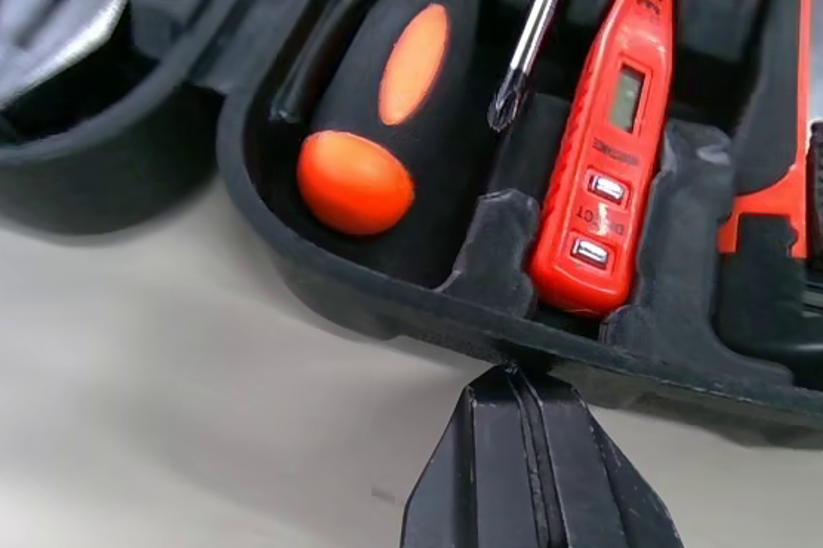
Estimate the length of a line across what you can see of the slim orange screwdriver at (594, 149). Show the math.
Actual span ~ 1.8 cm
Endpoints: (561, 143), (655, 162)
Apparent span = sqrt((655 - 561)**2 + (162 - 143)**2) = 96 px
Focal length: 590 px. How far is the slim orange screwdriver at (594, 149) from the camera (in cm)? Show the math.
Depth = focal length * actual span / apparent span = 590 * 1.8 / 96 = 11.1 cm
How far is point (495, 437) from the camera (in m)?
0.071
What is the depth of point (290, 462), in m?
0.100
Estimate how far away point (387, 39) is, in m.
0.108
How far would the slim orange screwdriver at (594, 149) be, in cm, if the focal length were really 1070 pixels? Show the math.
Depth = focal length * actual span / apparent span = 1070 * 1.8 / 96 = 20.1 cm
